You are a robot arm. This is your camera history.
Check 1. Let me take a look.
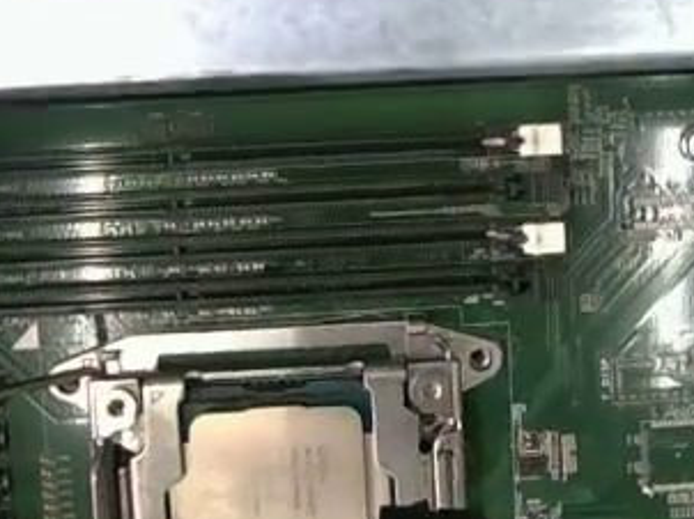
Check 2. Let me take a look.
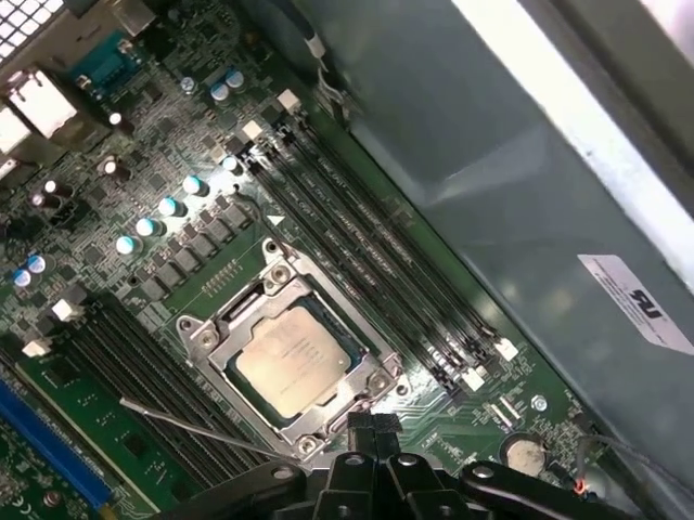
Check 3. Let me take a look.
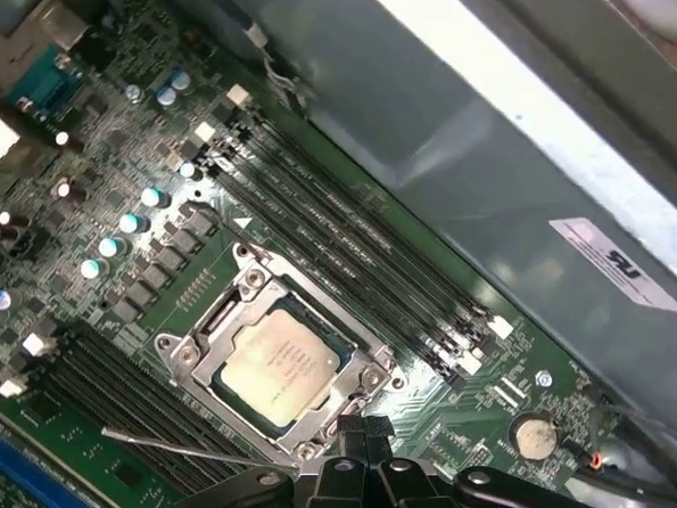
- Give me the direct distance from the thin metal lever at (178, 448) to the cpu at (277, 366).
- Close to 6.0cm.
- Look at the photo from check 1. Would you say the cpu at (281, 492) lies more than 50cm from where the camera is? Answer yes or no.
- No
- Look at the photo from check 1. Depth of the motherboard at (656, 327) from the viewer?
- Roughly 21.3cm from the viewpoint.
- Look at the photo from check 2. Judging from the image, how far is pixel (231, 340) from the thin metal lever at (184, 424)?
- Roughly 4.6cm in a straight line.
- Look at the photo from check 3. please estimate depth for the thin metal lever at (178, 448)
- Looks like 20.3cm.
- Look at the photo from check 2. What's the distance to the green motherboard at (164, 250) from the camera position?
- That's 20.5cm.
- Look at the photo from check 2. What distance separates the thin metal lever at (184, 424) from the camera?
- Around 20.4cm.
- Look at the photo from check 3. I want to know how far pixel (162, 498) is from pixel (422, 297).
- It's about 14.7cm.
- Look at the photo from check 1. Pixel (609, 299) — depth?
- Depth: 21.2cm.
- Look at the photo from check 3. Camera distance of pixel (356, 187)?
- It's roughly 20.7cm from the lens.
